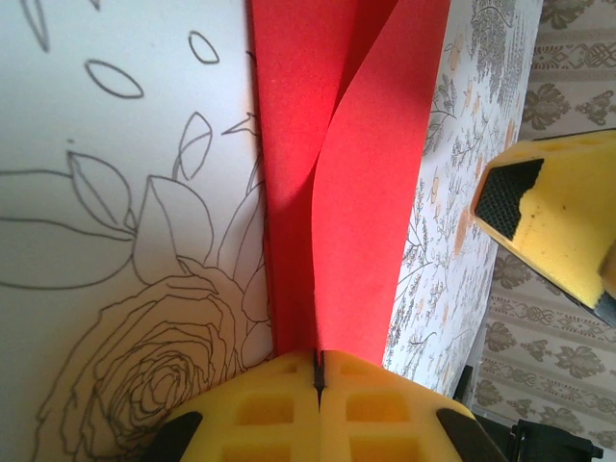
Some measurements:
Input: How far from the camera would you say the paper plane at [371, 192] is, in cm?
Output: Around 10.8 centimeters.
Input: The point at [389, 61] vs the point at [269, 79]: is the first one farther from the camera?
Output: Yes
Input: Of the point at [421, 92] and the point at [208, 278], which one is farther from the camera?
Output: The point at [421, 92] sits farther back.
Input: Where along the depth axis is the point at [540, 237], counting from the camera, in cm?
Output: Around 11.0 centimeters.
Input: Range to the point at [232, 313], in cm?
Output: The camera is 7.4 centimeters from the point at [232, 313].
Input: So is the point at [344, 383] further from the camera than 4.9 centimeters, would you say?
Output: Yes
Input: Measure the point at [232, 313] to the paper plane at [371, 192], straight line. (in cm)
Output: About 5.5 centimeters.
